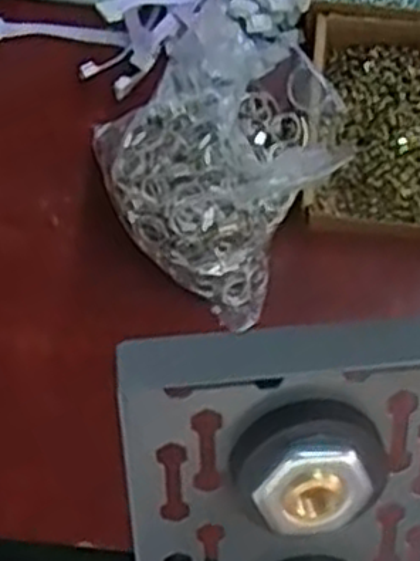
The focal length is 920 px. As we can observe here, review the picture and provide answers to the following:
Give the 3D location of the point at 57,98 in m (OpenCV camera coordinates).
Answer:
(-0.099, -0.118, 0.621)

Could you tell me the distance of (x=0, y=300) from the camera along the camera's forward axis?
586 mm

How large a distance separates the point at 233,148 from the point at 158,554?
0.383 metres

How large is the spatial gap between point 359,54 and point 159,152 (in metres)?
0.163

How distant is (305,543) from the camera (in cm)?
19.7

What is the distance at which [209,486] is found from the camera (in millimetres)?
187

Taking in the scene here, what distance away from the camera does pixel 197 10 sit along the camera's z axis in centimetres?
60.5

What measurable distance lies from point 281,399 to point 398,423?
0.083 ft

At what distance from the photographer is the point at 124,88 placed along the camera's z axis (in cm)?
61.6

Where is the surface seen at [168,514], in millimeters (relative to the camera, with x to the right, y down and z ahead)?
(-9, 48, 189)

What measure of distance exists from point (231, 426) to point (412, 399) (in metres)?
0.036

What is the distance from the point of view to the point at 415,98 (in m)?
0.576

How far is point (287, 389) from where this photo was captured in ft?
0.580

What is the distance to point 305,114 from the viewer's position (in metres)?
0.563

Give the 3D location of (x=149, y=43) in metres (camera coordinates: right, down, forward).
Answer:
(-0.038, -0.152, 0.610)

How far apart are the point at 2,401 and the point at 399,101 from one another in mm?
306

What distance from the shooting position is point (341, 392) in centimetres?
17.8
